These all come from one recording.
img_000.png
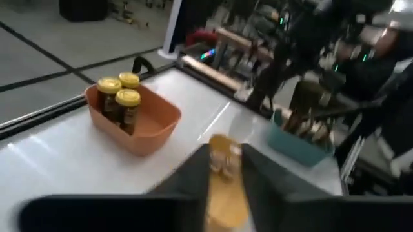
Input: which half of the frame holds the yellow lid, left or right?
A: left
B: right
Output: A
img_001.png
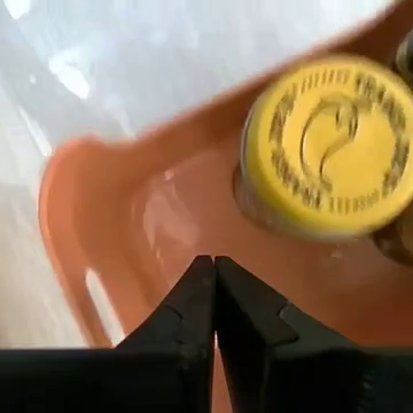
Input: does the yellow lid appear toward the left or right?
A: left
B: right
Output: B
